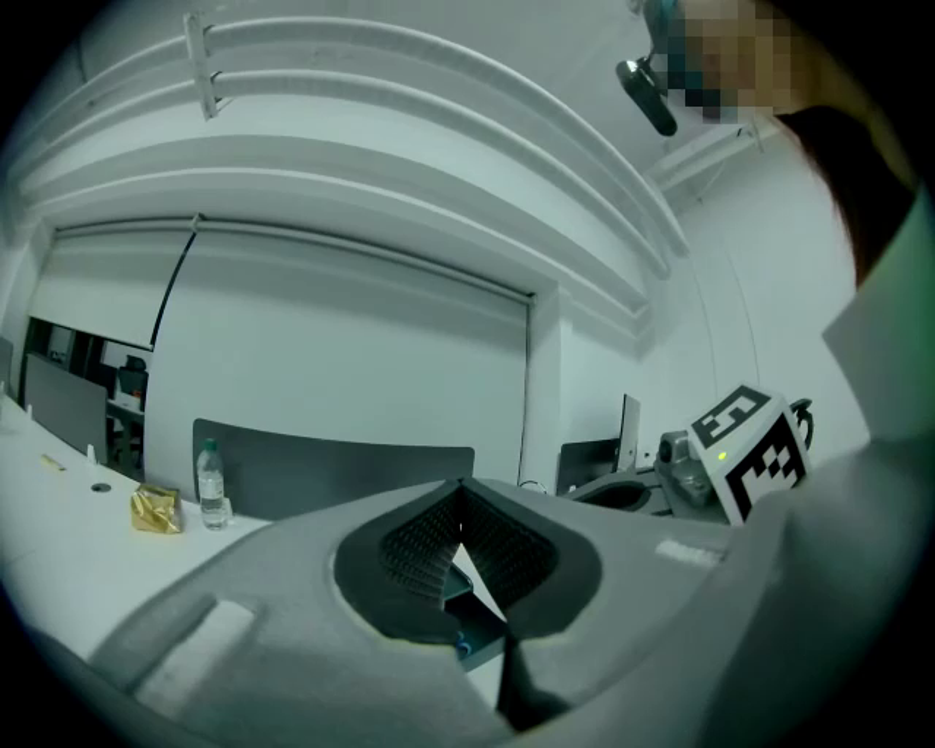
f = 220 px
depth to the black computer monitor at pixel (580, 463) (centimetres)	91.9
